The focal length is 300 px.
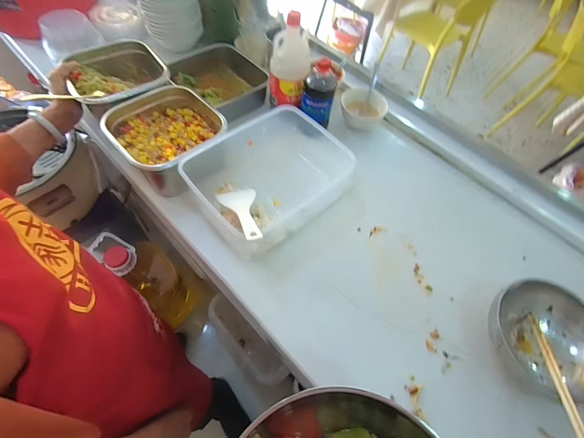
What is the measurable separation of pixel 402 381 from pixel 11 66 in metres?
2.32

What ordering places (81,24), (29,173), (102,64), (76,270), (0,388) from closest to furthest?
(0,388)
(76,270)
(29,173)
(102,64)
(81,24)

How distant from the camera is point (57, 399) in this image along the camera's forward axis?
1.073 feet

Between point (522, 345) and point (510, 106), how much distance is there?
199.0cm

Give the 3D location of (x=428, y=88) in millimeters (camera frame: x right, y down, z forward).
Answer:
(964, -918, 2105)

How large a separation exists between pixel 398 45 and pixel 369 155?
2.03 metres

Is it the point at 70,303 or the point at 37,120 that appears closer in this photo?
the point at 70,303

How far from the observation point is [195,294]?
1.27m

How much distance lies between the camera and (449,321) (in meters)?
0.49

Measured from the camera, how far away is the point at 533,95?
158.5 centimetres

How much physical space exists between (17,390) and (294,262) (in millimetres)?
364

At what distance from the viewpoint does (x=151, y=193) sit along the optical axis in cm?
57.3

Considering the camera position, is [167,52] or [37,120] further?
[167,52]

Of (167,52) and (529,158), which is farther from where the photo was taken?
(529,158)

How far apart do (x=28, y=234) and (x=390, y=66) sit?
8.337 feet

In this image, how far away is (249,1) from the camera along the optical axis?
0.82 m

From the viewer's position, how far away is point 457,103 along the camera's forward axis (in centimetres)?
201.1

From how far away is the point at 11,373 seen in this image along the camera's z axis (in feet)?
0.88

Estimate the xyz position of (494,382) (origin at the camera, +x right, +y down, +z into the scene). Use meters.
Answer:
(0.301, 0.243, 0.444)

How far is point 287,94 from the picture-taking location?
25.56 inches

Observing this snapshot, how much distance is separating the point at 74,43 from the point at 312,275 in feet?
2.74

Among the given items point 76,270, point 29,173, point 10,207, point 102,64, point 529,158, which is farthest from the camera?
point 529,158

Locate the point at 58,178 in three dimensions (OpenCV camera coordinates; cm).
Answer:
(-62.0, -10.7, 79.4)
